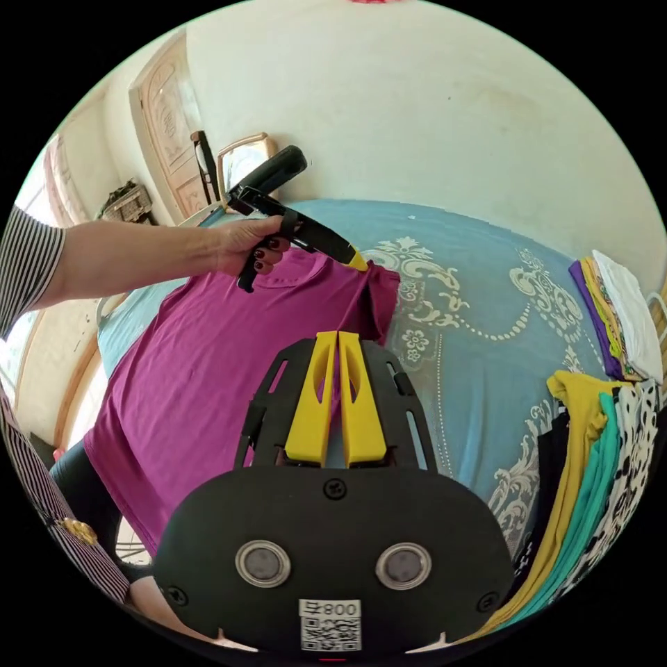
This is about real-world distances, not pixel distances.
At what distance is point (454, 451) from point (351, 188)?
2.976 feet

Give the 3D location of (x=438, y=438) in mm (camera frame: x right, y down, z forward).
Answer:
(123, 118, 198)

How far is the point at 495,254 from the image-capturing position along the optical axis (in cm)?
39.1

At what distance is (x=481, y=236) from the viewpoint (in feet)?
1.467

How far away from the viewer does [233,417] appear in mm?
246

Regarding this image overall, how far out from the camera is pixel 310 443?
2.45 inches

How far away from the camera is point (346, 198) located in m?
0.720

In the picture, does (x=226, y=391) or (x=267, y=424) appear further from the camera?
(x=226, y=391)

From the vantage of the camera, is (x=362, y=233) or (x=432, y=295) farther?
(x=362, y=233)

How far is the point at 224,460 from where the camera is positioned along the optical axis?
0.208 m

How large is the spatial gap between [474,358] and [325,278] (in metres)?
0.307

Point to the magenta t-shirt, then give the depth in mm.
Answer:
(208,375), 292 mm

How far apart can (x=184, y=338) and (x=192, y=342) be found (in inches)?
1.35

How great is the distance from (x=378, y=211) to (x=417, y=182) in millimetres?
209

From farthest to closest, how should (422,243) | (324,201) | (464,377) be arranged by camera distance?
(324,201)
(422,243)
(464,377)

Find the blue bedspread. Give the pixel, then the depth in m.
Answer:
[472,292], 0.326 m

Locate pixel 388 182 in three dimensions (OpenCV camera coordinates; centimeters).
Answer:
(19.8, -59.9, 59.3)

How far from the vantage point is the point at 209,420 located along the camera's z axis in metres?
0.244

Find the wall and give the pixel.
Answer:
(417, 104)

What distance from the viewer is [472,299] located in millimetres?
316
